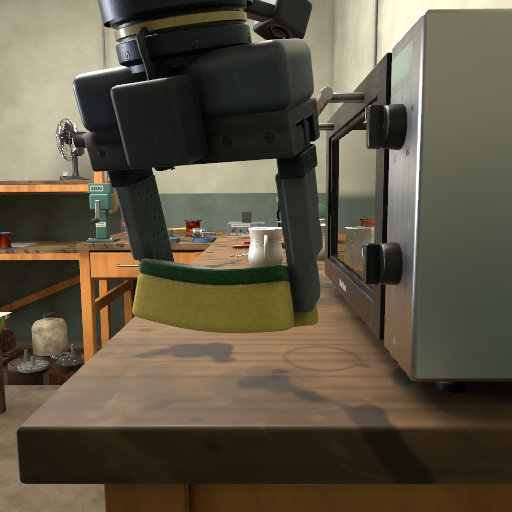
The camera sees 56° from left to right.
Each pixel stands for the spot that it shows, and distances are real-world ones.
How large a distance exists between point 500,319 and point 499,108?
5.41 inches

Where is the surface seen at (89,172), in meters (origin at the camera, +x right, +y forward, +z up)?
(-1.153, 3.334, 0.578)

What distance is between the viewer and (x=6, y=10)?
321.0cm

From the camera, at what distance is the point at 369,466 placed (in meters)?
0.304

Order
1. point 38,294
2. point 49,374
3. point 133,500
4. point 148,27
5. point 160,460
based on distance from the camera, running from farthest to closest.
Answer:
point 38,294, point 49,374, point 133,500, point 160,460, point 148,27

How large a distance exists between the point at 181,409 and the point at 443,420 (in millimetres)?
172

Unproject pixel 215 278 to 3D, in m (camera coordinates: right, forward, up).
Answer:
(-0.020, 0.243, -0.011)

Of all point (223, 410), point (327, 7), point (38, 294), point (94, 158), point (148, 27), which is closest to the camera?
point (148, 27)

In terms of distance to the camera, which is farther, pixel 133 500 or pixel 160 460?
pixel 133 500

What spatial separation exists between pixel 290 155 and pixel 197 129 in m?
0.042

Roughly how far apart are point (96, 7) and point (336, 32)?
1.597 m

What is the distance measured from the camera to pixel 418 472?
0.997 ft

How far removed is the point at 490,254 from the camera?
1.039 feet

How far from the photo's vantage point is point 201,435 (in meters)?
0.303

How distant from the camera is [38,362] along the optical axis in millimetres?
2701

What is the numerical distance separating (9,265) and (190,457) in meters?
3.555

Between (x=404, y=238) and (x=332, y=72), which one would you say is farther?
(x=332, y=72)

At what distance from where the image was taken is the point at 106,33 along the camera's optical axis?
3.221 m

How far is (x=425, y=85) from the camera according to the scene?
11.99 inches

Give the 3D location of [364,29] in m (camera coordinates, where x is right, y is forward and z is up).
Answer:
(0.511, 2.267, 1.067)

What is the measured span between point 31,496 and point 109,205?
131.8 centimetres

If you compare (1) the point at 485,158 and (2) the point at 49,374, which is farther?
(2) the point at 49,374

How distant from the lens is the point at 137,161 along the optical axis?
21.2 cm
